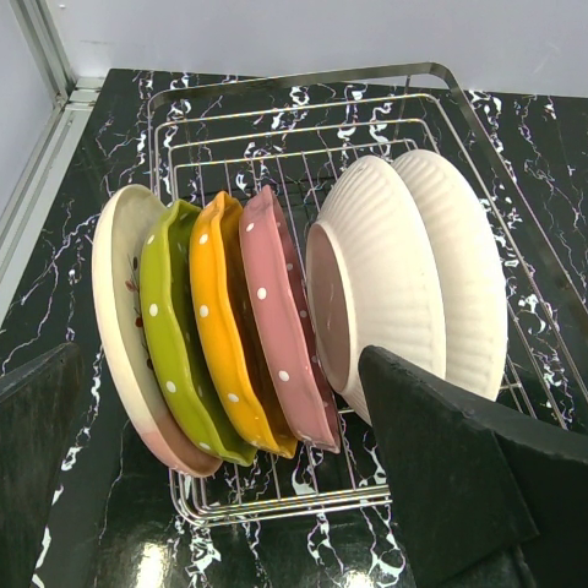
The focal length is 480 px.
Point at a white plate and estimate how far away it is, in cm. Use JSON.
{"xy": [445, 199], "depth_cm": 27.0}
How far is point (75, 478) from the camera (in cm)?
40.6
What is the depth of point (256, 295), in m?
0.272
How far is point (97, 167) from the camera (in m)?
0.583
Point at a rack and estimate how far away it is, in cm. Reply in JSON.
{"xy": [235, 147], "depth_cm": 58.9}
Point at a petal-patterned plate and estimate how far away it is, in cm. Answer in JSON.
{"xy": [222, 305], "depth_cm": 26.3}
